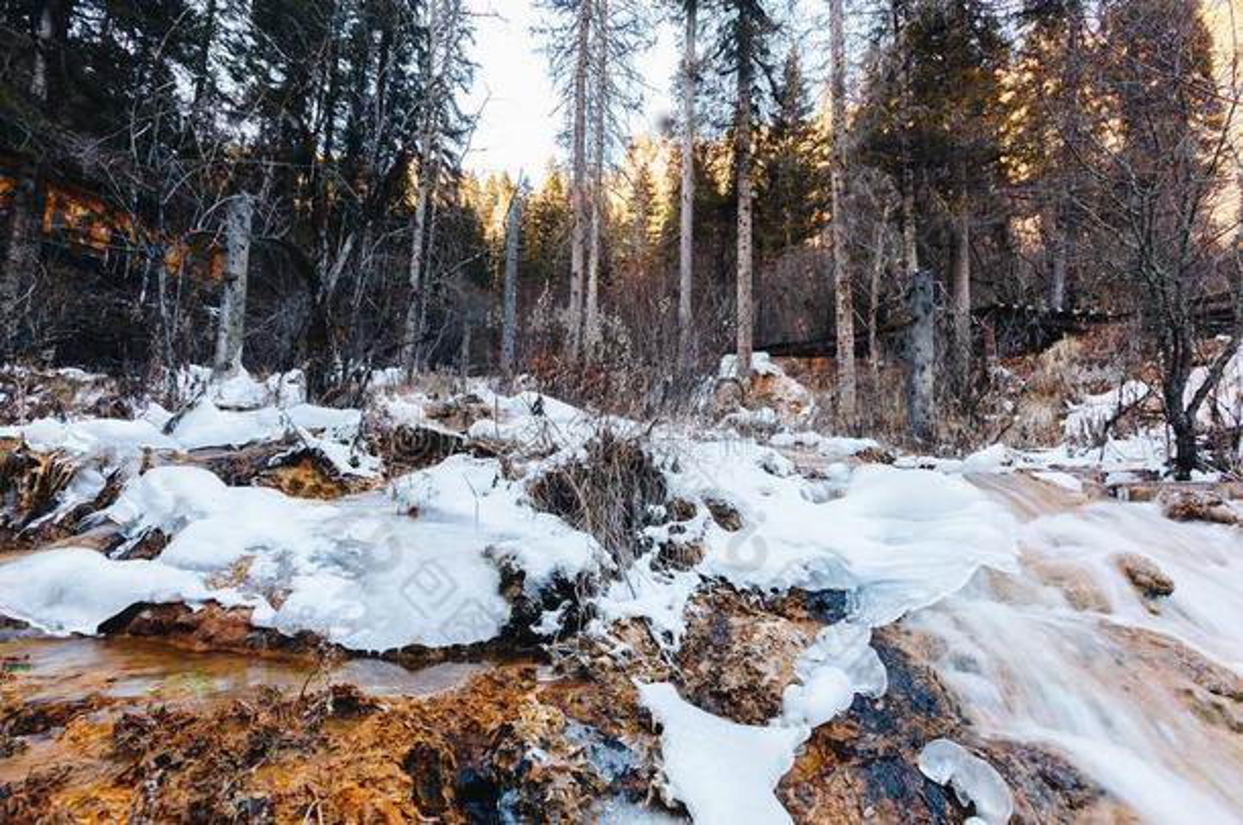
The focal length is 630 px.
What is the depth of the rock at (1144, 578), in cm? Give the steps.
Edge pixels: (1121, 553), (1168, 597)
Physical size ≈ 29.1 cm
Size in the image = √((1168 − 1121)² + (597 − 553)²) = 64 px
Depth = focal length × physical size ÷ size in the image = 630 × 29.1 ÷ 64 = 286.5 cm
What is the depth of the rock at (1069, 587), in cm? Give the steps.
Edge pixels: (1038, 557), (1110, 612)
Physical size ≈ 41.1 cm
Size in the image = √((1110 − 1038)² + (612 − 557)²) = 91 px
Depth = focal length × physical size ÷ size in the image = 630 × 41.1 ÷ 91 = 284.5 cm
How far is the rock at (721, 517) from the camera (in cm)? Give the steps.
Edge pixels: (706, 499), (738, 530)
Physical size ≈ 22.4 cm
Size in the image = √((738 − 706)² + (530 − 499)²) = 45 px
Depth = focal length × physical size ÷ size in the image = 630 × 22.4 ÷ 45 = 313.6 cm
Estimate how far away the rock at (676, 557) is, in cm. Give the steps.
Edge pixels: (655, 553), (703, 556)
Physical size ≈ 21.1 cm
Size in the image = √((703 − 655)² + (556 − 553)²) = 48 px
Depth = focal length × physical size ÷ size in the image = 630 × 21.1 ÷ 48 = 276.9 cm
